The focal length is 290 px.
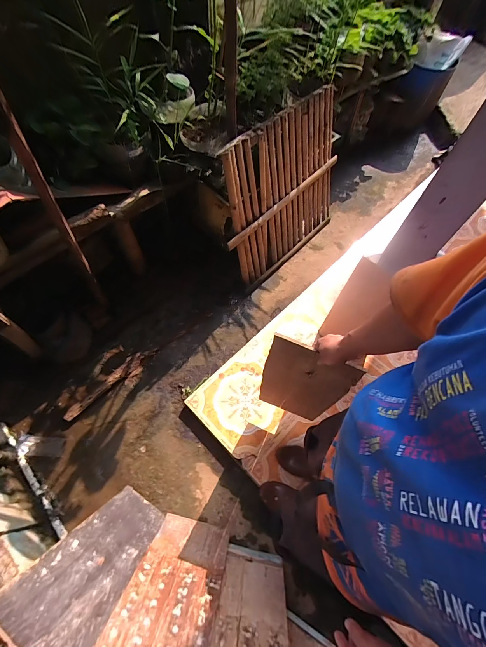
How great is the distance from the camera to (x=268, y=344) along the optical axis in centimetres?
149.7

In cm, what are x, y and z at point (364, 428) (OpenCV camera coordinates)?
(15.1, 13.0, 36.3)

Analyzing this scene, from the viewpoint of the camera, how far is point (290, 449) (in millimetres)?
1250

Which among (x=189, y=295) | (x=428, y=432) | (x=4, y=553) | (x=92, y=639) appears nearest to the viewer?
(x=428, y=432)

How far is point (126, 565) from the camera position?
935 millimetres

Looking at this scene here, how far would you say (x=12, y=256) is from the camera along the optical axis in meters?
1.006

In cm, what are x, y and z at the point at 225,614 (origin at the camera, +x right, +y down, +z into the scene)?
(-5.2, 87.4, 87.7)

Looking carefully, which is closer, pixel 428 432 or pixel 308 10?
pixel 428 432

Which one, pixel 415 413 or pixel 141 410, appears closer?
pixel 415 413

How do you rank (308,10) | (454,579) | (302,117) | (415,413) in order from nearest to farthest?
(454,579) < (415,413) < (308,10) < (302,117)

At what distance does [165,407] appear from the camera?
138.6cm

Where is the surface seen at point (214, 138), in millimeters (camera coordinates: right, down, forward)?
(-124, -789, 1247)

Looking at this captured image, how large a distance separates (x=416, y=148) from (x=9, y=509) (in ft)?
10.416

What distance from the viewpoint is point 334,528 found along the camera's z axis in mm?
500

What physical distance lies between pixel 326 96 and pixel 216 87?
576mm

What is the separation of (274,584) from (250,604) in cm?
13.4

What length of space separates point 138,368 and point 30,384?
0.471 meters

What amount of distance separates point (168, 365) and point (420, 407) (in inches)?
52.03

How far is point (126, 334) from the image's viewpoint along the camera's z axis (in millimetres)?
1529

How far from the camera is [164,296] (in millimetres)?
1588

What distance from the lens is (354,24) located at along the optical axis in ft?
3.977

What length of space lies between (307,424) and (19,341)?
1.256 m

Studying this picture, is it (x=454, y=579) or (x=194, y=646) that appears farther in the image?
(x=194, y=646)
